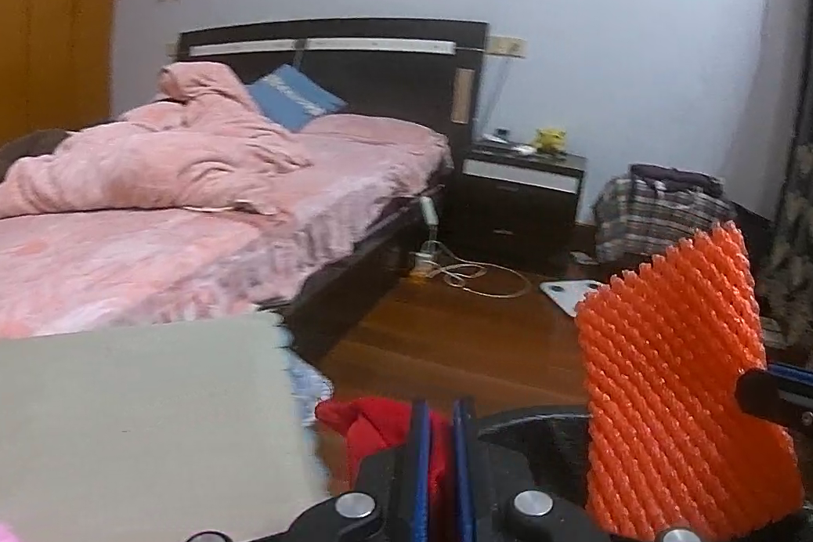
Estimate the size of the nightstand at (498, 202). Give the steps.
Actual span ≈ 53.0 cm
Edges: (447, 192), (575, 218)
Span in pixels = √((575 - 447)² + (218 - 192)²) = 131 px
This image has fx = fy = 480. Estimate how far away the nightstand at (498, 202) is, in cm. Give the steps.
Depth = focal length × actual span / span in pixels = 480 × 53.0 / 131 = 194.2 cm
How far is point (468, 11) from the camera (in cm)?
196.4
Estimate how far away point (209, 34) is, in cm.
232.6
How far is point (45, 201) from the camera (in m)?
0.870
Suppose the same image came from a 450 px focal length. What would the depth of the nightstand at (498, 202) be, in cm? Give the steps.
Depth = focal length × actual span / span in pixels = 450 × 53.0 / 131 = 182.1 cm
